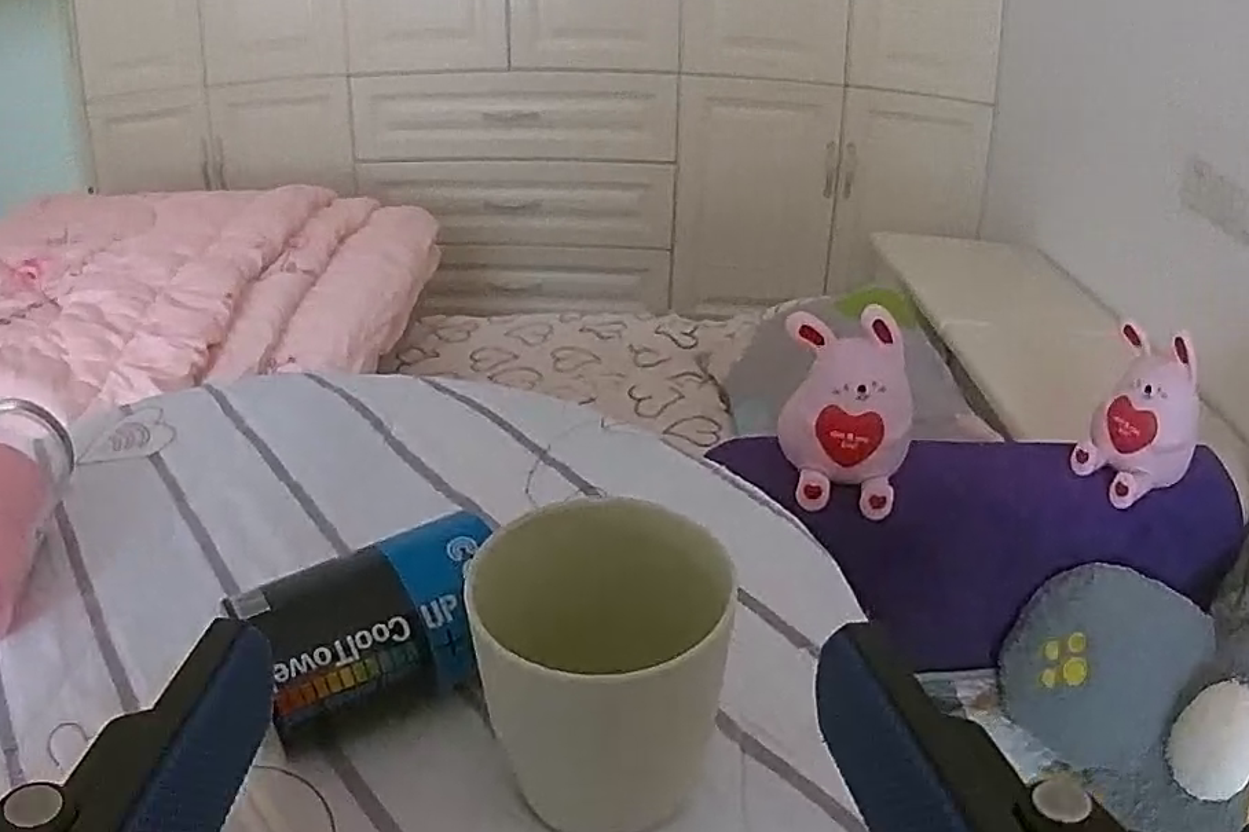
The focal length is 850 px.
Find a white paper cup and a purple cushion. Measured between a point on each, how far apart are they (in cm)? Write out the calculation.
White paper cup: pixel (597, 609), depth ≈ 28.2 cm
Purple cushion: pixel (986, 523), depth ≈ 66.0 cm
Difference across the image ≈ 36.9 cm
Depth difference = 66.0 - 28.2 = 37.8 cm
Distance = √(difference across the image² + depth difference²) = √(36.9² + 37.8²) = 52.8 cm
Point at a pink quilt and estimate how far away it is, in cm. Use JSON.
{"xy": [77, 305], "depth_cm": 112.7}
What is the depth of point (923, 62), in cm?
175.3
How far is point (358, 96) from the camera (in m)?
1.950
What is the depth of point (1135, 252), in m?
1.205
